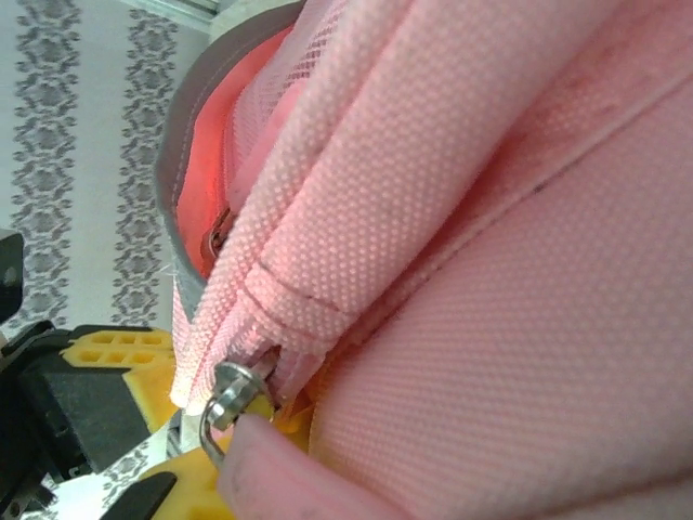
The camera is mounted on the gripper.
Q1. Estimate, in the real 3D scene, the distance from the spot at pixel (127,278) to the spot at pixel (118,29). Use cm.
A1. 38.3

Q2. Estimate, in the real 3D scene, the distance from the spot at pixel (165,326) to the spot at pixel (78,458). Use cm.
A2. 57.6

Q3. Estimate, in the real 3D scene, the distance from the spot at pixel (355,269) to the spot at pixel (165,368). Use cm.
A3. 16.4

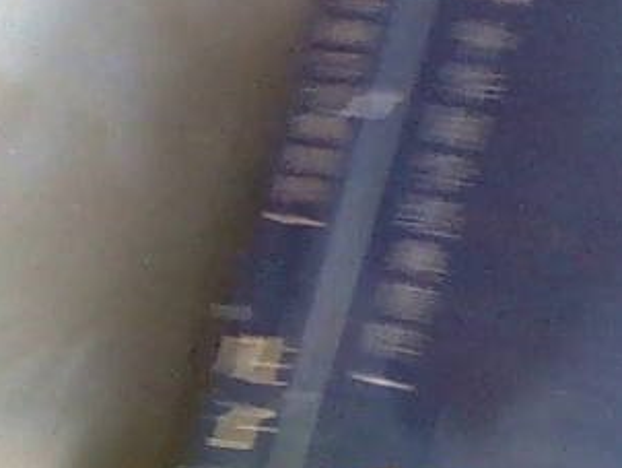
Q4. Estimate, in the real 3D scene, the distance from the spot at pixel (157,73) to the spot at pixel (122,36). Use cm.
A4. 0.8

Q5. Estimate, in the real 3D scene, the distance from the spot at pixel (596,77) to the spot at pixel (266,104). Use cm.
A5. 6.0

Q6. Estimate, in the real 3D scene, the distance from the spot at pixel (23,357) to the spot at pixel (264,130). Use cm.
A6. 5.4

